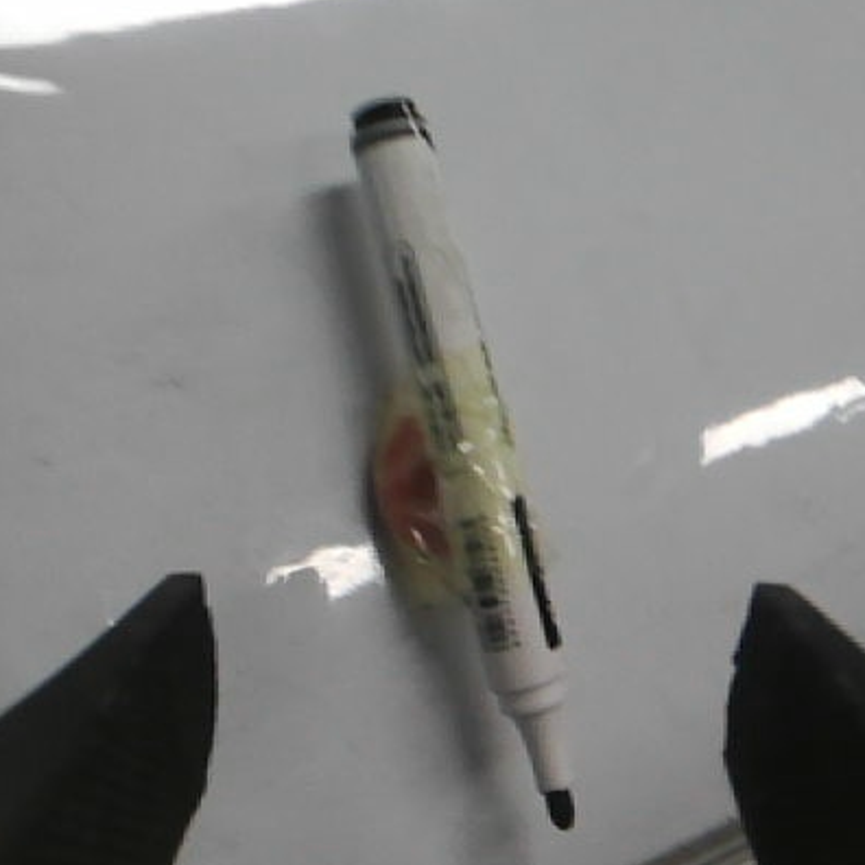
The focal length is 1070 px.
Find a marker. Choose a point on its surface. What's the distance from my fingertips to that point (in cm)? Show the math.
Where the fingertips would meet: at (478, 653), depth ≈ 11.6 cm
Marker: at (492, 542), depth ≈ 19.2 cm
Ahead = object depth − fingertip depth = 19.2 − 11.6 = 7.6 cm
Right of the fingertips ≈ 0.2 cm
Down from the fingertips ≈ 0.2 cm
Distance = √(ahead² + right² + down²) = √(7.6² + 0.2² + 0.2²) = 7.6 cm
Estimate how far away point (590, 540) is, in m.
0.213
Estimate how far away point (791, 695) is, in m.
0.098
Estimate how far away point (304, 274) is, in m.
0.200
